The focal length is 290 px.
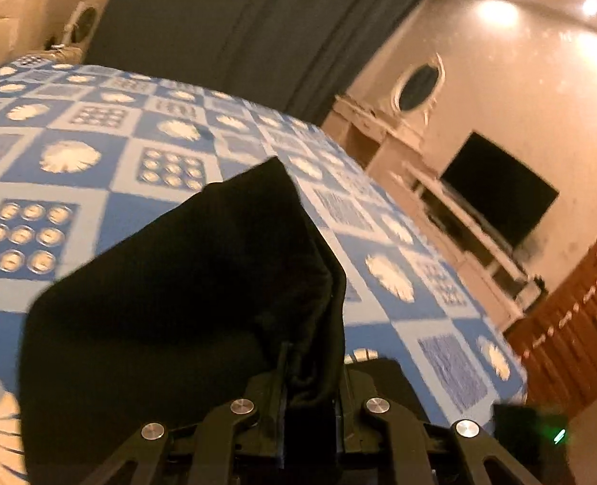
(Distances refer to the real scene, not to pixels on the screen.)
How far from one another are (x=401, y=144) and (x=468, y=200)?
2.648ft

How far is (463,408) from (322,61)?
321.3 cm

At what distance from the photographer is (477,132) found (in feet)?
5.86

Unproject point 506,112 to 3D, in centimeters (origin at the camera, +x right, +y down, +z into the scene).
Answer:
(164.1, -111.1, 174.1)

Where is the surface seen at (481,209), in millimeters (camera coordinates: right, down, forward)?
(1210, -250, 1669)

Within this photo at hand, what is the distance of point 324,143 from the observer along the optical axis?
4.757 feet

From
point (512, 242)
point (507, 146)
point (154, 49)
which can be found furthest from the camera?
point (154, 49)

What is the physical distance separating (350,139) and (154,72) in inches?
79.47

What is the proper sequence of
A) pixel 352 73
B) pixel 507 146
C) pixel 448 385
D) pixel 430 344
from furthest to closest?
pixel 352 73, pixel 507 146, pixel 430 344, pixel 448 385

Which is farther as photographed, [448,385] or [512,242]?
[512,242]

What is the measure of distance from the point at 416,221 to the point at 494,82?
1.53 meters

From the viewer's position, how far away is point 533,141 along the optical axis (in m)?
1.56

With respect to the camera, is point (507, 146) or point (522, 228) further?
point (507, 146)

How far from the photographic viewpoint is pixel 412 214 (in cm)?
200.5

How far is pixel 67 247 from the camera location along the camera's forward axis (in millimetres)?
276

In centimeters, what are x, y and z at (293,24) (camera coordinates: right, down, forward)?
(-6.8, -219.1, 232.2)

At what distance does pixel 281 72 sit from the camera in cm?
264.5

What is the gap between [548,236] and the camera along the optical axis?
4.556ft

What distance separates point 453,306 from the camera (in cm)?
65.5

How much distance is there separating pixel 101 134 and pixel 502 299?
1892 mm

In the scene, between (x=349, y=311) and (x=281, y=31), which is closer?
(x=349, y=311)

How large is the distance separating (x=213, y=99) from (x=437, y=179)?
174.0cm

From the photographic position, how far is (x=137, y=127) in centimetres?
62.3
